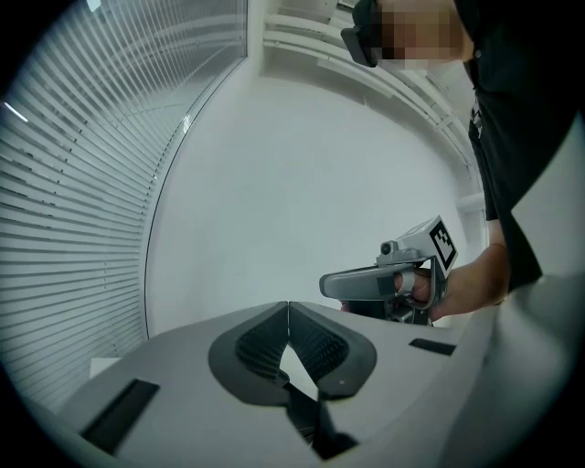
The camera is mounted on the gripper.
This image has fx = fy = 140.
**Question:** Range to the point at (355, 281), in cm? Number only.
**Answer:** 12.8

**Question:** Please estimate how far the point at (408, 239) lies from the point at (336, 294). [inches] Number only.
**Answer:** 5.1

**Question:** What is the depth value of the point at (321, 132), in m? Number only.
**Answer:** 0.869

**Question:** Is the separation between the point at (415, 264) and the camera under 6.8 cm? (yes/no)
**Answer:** No.

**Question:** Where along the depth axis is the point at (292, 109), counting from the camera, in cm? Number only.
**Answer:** 84.4

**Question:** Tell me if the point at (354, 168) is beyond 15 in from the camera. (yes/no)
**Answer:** Yes.

